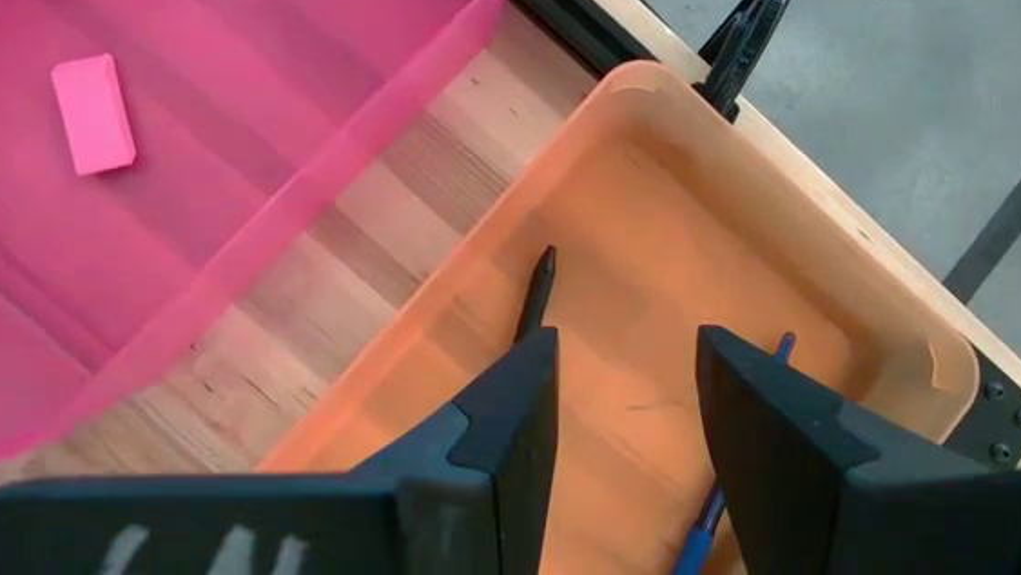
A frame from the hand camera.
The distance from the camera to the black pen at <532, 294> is 0.269 m.
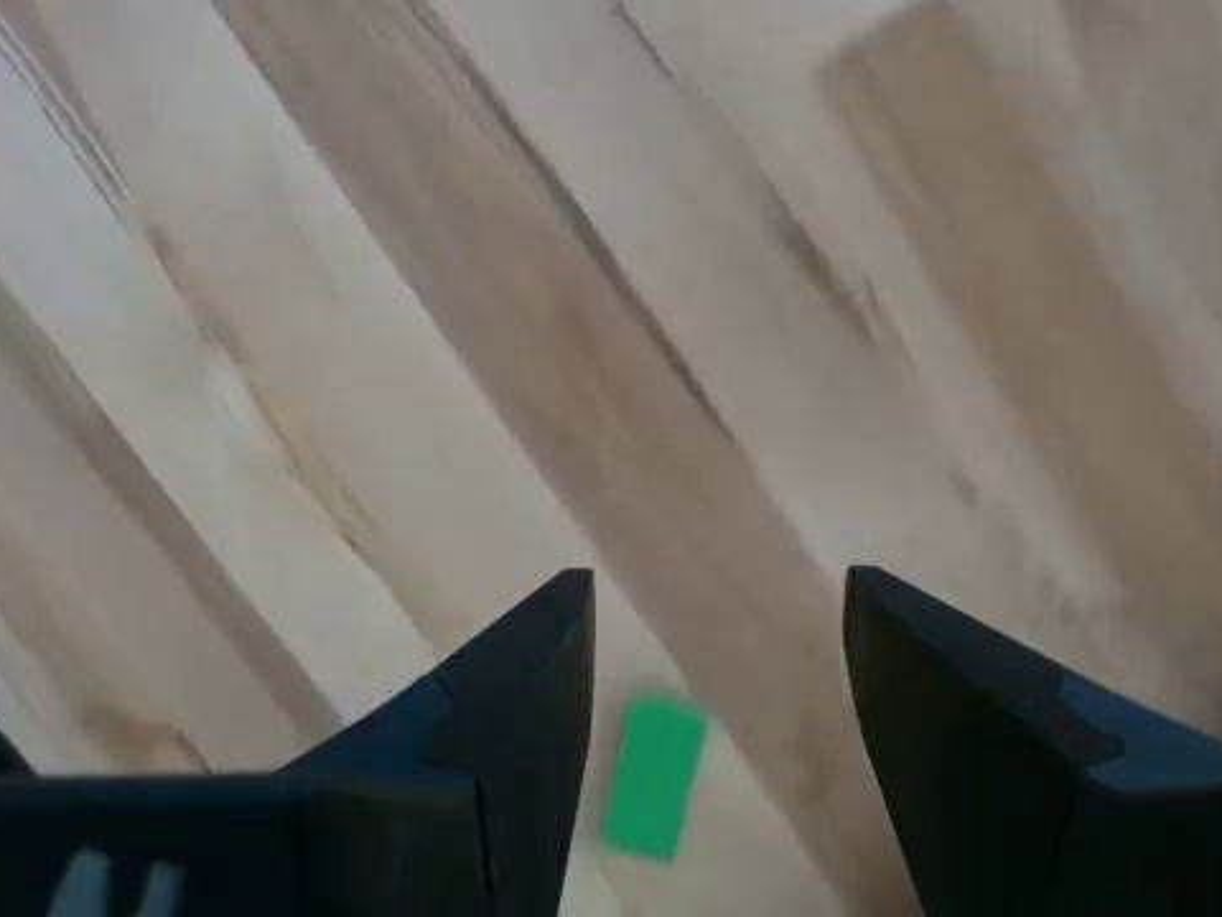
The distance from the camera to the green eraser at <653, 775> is 0.213 m.
